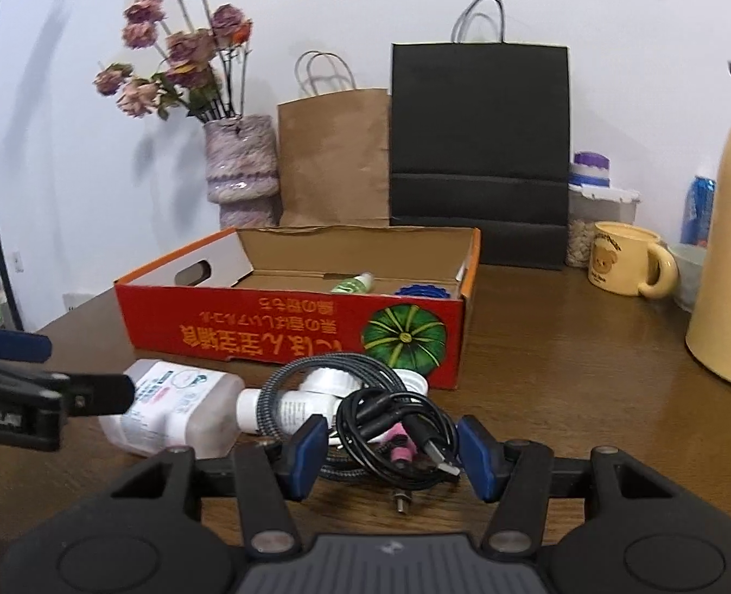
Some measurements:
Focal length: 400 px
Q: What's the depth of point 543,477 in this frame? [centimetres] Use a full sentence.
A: Looking through the camera, point 543,477 is about 7.3cm away.
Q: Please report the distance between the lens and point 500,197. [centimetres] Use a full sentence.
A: From the lens, point 500,197 is about 52.0cm away.
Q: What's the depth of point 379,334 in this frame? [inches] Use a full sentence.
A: Seen from the camera, point 379,334 lies at a depth of 10.7in.
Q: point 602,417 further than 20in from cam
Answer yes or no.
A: No
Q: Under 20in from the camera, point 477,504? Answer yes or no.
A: Yes
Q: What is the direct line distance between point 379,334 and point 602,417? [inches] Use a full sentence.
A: A straight line from point 379,334 to point 602,417 would be 6.5in long.
